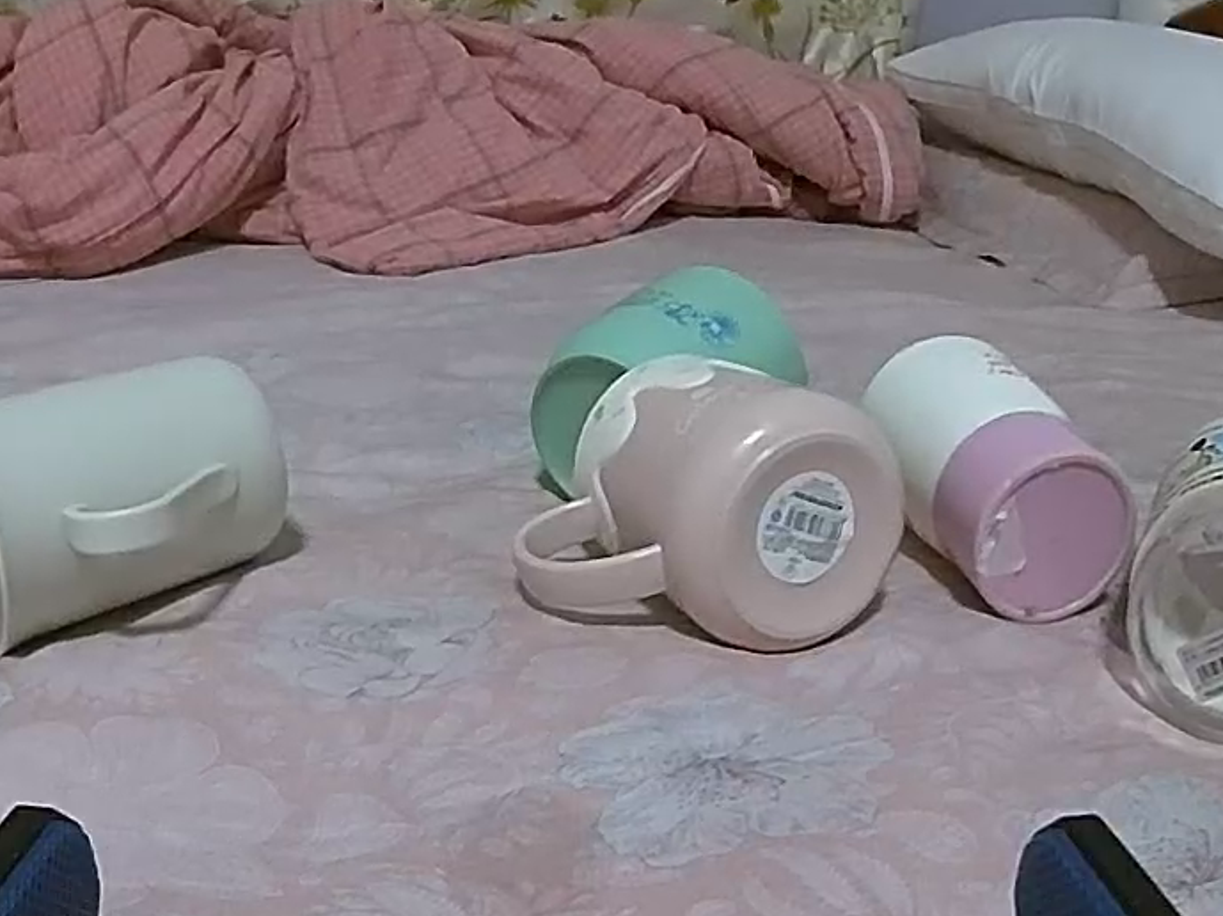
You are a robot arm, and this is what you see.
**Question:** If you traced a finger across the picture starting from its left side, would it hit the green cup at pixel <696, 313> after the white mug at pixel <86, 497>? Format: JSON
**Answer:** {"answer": "yes"}

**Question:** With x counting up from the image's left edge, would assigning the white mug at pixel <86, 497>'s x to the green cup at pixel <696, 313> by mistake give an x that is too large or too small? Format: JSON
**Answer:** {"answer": "too small"}

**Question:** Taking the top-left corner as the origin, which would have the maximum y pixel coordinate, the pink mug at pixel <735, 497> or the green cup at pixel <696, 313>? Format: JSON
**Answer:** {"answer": "the pink mug"}

